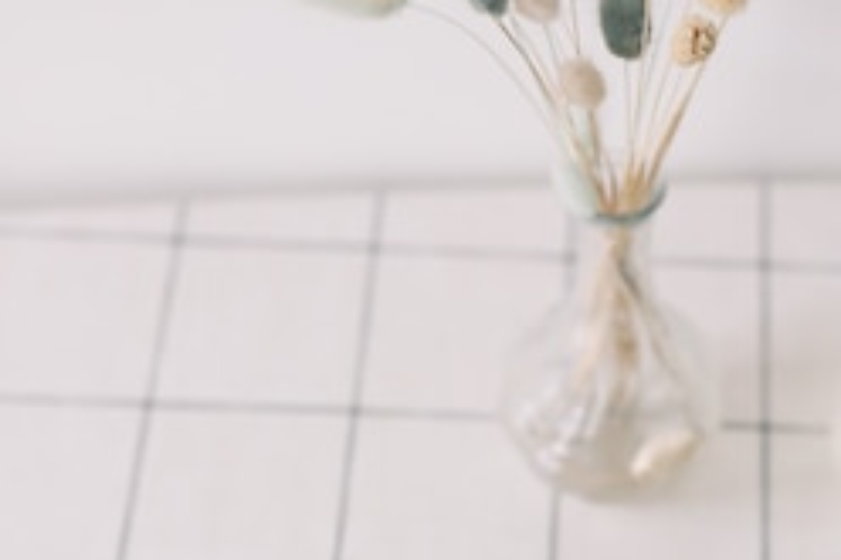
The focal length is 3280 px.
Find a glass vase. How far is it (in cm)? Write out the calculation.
Location: (612, 371)
Edges: (605, 497), (618, 215)
Span in the image = √((618 − 605)² + (497 − 215)²) = 282 px
Physical span ≈ 12.3 cm
Distance from the camera = focal length × physical span / span in the image = 3280 × 12.3 / 282 = 143.1 cm
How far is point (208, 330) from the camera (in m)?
1.504
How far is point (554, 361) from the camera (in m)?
1.448
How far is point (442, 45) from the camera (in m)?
1.485
